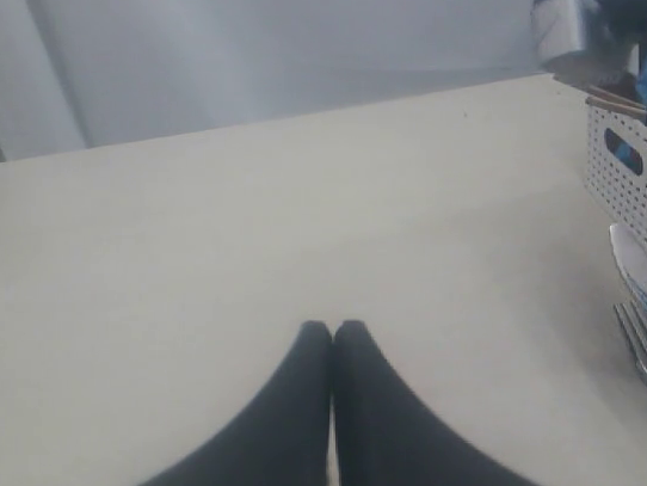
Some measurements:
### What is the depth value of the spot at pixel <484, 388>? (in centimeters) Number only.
33.2

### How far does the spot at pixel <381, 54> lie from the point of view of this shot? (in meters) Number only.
0.763

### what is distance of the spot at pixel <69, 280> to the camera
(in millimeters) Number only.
474

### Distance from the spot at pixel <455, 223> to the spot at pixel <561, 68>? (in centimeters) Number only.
21.7

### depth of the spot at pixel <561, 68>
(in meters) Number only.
0.251

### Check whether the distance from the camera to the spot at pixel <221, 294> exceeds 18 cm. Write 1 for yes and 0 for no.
1

